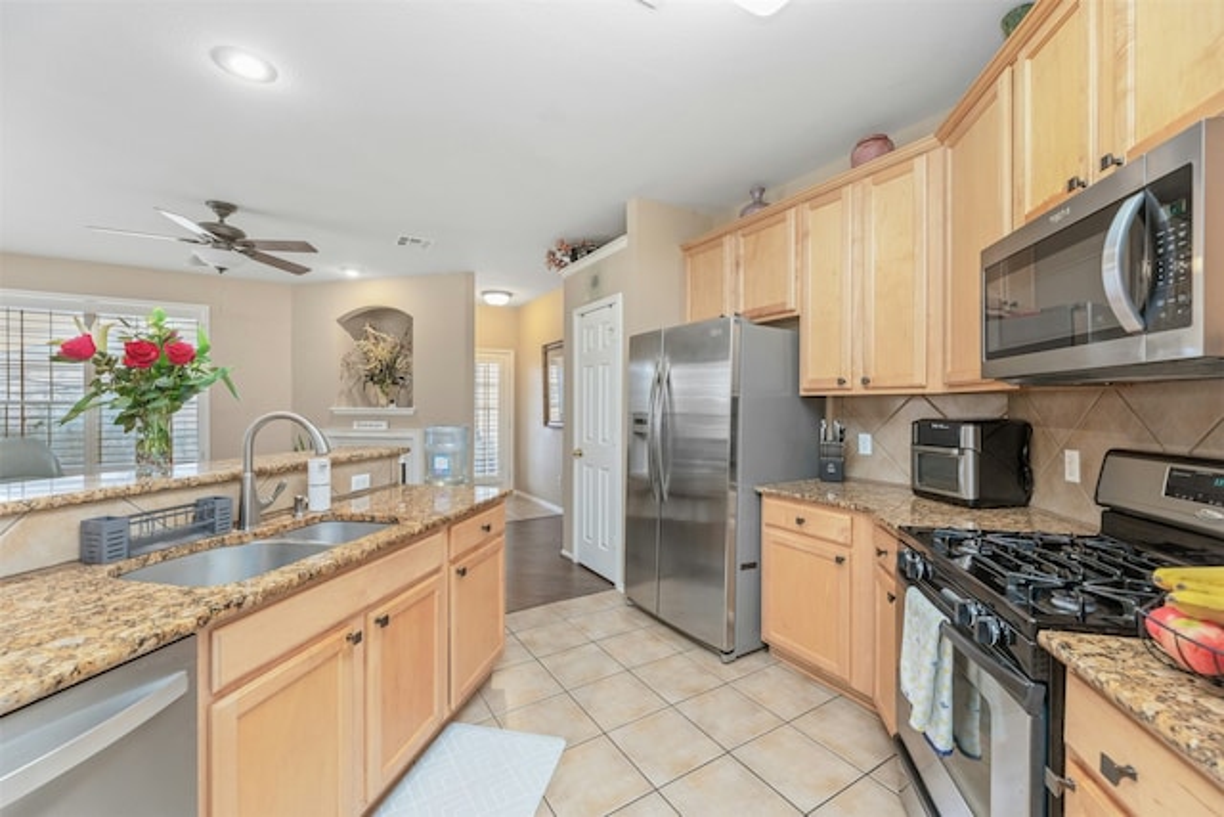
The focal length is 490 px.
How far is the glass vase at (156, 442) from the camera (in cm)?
165.8
